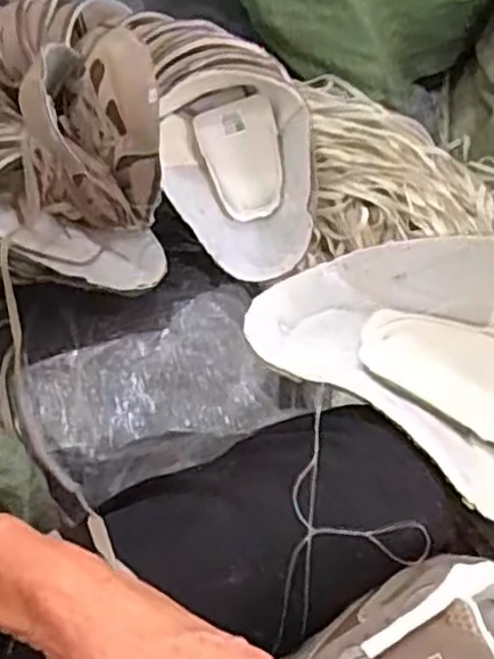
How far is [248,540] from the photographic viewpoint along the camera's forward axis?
37.3 cm

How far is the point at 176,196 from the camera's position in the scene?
765 mm

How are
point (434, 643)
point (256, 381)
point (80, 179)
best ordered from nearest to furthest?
point (434, 643)
point (80, 179)
point (256, 381)

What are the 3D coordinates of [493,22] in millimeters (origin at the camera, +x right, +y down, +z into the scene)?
(337, -421, 1045)

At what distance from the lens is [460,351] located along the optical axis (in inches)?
19.19

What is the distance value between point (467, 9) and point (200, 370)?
613 millimetres

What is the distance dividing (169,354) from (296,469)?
37.3 centimetres

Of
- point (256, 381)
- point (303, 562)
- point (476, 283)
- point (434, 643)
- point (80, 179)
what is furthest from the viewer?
point (256, 381)

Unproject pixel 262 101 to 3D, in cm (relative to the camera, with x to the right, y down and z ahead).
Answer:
(1.6, -24.6, 81.9)

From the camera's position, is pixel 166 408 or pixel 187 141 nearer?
pixel 166 408

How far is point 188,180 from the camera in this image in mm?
800

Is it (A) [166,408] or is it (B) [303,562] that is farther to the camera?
(A) [166,408]

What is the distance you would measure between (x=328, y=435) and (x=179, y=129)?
519 millimetres

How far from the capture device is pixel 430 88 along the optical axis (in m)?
1.11

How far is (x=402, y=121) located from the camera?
0.94 m

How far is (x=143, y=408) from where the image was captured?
0.71 m

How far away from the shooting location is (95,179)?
26.48 inches

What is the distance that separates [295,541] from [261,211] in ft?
1.63

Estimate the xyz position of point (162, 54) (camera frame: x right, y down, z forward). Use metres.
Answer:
(-0.093, -0.301, 0.823)

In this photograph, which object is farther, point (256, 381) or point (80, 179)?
point (256, 381)

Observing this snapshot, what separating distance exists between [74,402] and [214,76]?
369mm

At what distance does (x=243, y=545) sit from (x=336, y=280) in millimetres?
201

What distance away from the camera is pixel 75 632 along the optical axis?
272 mm
